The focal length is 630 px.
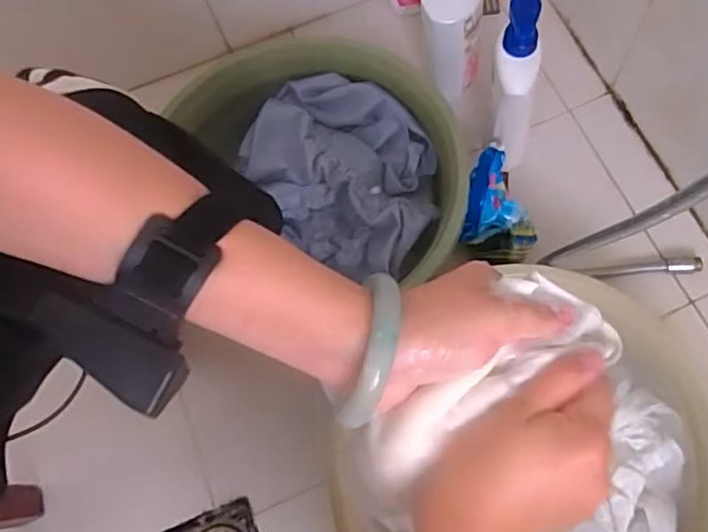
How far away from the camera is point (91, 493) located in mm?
755

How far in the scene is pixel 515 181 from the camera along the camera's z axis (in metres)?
0.840

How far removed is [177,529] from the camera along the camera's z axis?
74.3 centimetres

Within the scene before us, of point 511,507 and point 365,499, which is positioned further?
point 365,499

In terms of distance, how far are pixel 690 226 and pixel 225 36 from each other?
676 millimetres

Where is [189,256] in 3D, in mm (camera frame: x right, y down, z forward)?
(-73, -5, 292)

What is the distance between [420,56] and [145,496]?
0.696 meters

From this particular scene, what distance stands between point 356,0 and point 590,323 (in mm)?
738

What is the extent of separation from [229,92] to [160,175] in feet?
1.665

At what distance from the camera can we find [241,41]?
0.895 meters

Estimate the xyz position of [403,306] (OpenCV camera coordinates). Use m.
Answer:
(0.025, 0.019, 0.304)

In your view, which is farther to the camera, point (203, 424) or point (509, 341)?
point (203, 424)

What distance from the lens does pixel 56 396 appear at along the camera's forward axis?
0.679m

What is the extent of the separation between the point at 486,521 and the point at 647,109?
0.668 metres

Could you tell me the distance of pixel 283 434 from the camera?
74.8cm

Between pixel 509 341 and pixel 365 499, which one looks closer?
pixel 509 341

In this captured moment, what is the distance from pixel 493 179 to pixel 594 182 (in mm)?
187

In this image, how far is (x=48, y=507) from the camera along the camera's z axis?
752 mm

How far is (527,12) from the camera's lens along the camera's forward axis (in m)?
0.580

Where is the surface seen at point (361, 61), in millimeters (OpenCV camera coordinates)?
(10, -247, 745)

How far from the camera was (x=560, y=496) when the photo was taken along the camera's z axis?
28.7 cm
